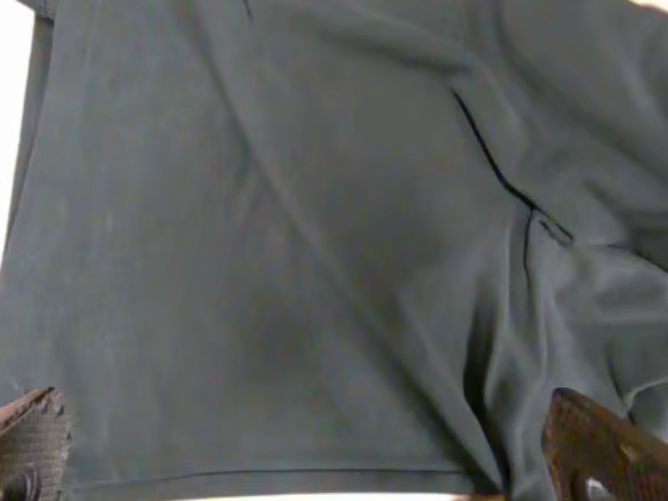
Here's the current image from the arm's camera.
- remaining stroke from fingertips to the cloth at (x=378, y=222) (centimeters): 21.6
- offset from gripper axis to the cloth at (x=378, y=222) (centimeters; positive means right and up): (+4.2, -6.3)
